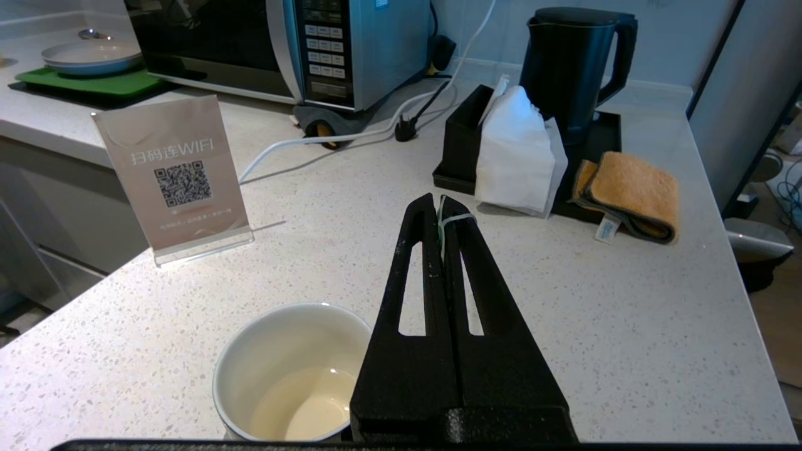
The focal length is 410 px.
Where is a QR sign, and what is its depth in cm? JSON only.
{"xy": [182, 179], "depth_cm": 39.6}
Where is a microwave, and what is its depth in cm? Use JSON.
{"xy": [310, 52], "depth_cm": 63.0}
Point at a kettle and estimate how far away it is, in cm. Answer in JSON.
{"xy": [572, 32], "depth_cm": 55.1}
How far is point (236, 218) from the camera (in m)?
0.446
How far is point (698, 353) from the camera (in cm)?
34.7
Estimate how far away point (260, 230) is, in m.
0.468
